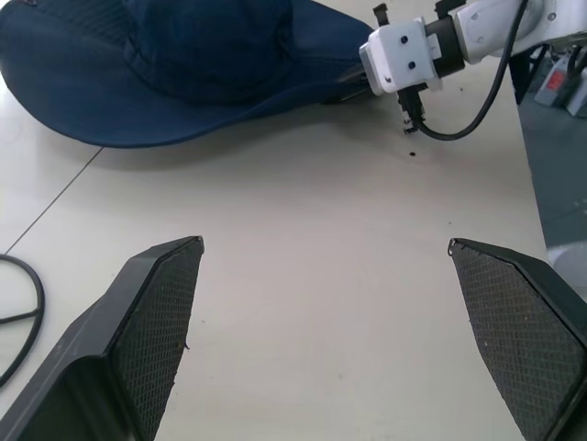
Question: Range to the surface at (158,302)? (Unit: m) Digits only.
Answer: 0.072

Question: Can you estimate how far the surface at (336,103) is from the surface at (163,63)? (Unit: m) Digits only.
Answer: 0.169

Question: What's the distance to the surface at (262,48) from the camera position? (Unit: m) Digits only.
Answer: 0.325

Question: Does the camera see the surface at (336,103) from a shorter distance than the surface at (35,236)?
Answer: No

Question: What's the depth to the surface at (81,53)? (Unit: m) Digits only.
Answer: 0.344

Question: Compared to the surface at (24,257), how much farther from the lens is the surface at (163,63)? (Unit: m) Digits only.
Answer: 0.071

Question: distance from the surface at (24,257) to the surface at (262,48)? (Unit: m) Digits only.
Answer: 0.257

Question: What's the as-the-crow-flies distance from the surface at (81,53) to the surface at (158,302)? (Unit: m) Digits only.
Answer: 0.371

